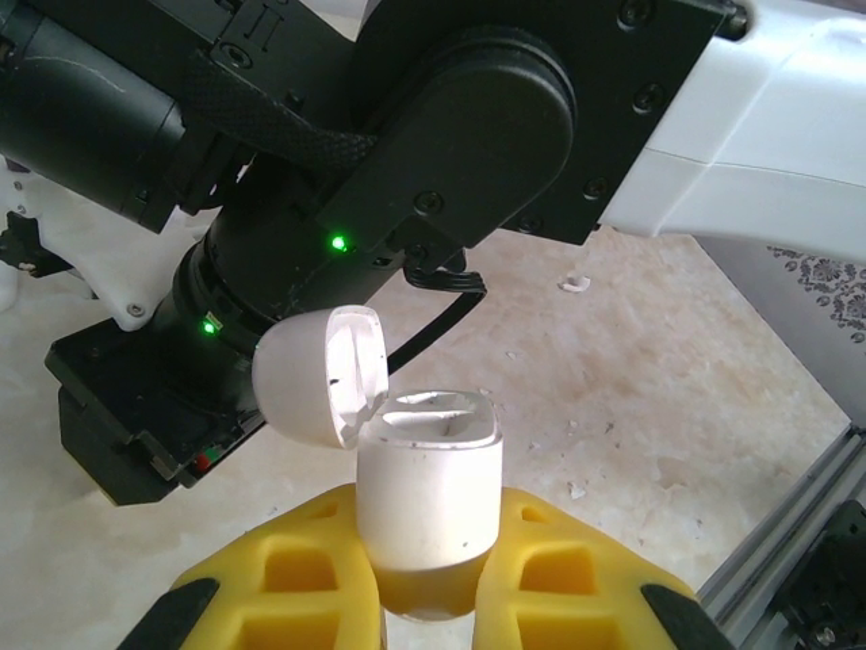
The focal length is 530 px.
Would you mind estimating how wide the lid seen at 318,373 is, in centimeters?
2.0 centimeters

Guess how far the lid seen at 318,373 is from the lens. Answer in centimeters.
6.9 centimeters

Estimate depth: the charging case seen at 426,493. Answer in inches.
2.6 inches

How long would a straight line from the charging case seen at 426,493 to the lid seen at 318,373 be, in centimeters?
2.0 centimeters

